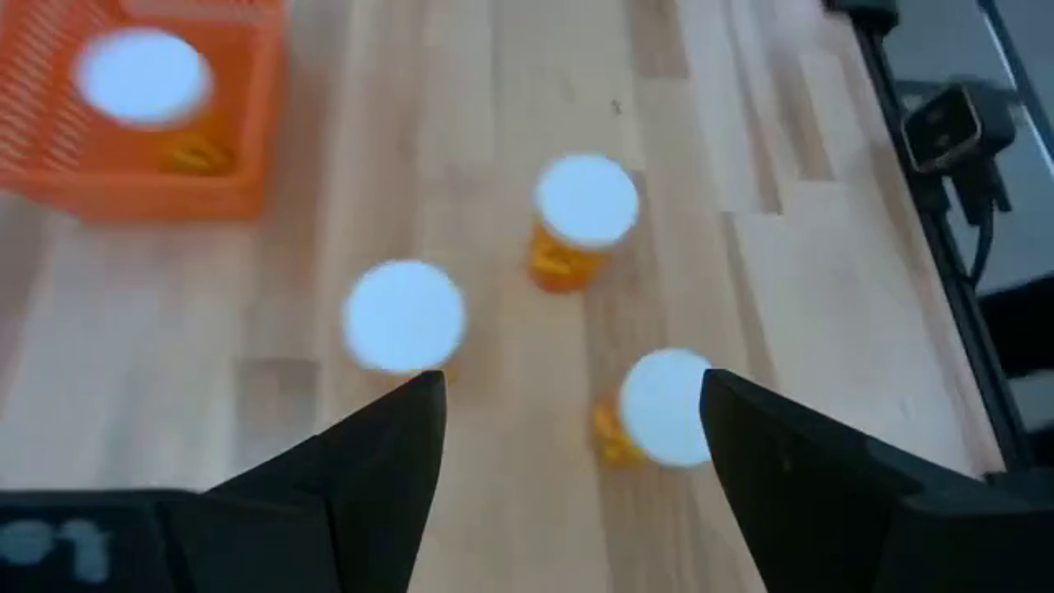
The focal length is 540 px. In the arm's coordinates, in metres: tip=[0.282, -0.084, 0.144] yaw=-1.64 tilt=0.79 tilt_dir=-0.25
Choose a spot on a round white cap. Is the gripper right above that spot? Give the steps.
Round white cap: at (404, 305)
Spot straight below the gripper: (494, 476)
Error right in the picture ≈ -0.044 m
Error up in the picture ≈ 0.053 m
Picture right, in the arm's axes = (cos(yaw), sin(yaw)) = (cos(-1.64), sin(-1.64)) = (-0.069, -0.998)
Picture up, in the arm's axes = (-sin(yaw), cos(yaw)) = (0.998, -0.069)
Move = error right × picture right + error up × picture up = -0.044 × (-0.069, -0.998) + 0.053 × (0.998, -0.069) = (0.056, 0.040) m
New position = tip + move = (0.282, -0.084) + (0.056, 0.040) = (0.338, -0.044) m
Length of the move = √(0.056² + 0.040²) = 0.069 m
Lined up (within 0.02 m)? 0.069 ≥ 0.02, so no
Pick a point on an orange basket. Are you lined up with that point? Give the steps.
Orange basket: at (101, 182)
Spot straight below the gripper: (494, 476)
Error right in the picture ≈ -0.170 m
Error up in the picture ≈ 0.104 m
Picture right, in the arm's axes = (cos(yaw), sin(yaw)) = (cos(-1.64), sin(-1.64)) = (-0.069, -0.998)
Picture up, in the arm's axes = (-sin(yaw), cos(yaw)) = (0.998, -0.069)
Move = error right × picture right + error up × picture up = -0.170 × (-0.069, -0.998) + 0.104 × (0.998, -0.069) = (0.116, 0.162) m
New position = tip + move = (0.282, -0.084) + (0.116, 0.162) = (0.398, 0.078) m
Length of the move = √(0.116² + 0.162²) = 0.199 m
Lined up (within 0.02 m)? 0.199 ≥ 0.02, so no
